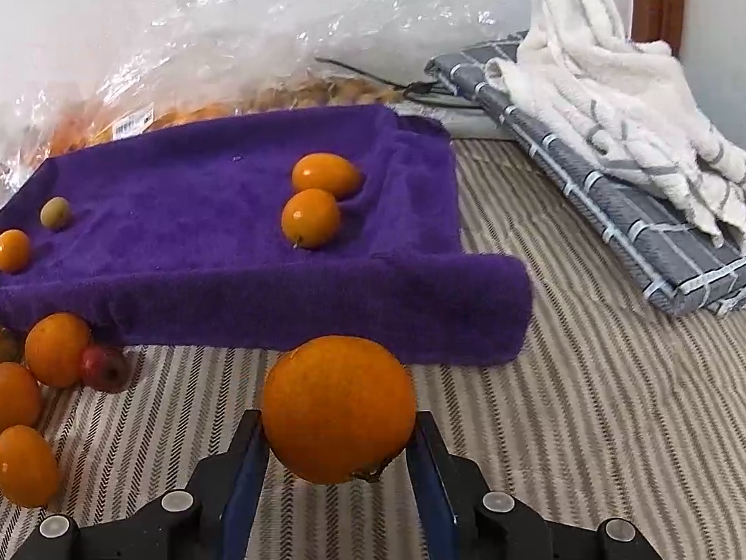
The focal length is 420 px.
In reality, the large orange near (338,400) is 3.9 centimetres wide.
Relative to the camera, the white towel near (614,95) sits at a depth of 20.1 centimetres.
Checking the small orange near (24,464) against the large orange near (338,400), the one with less depth is the large orange.
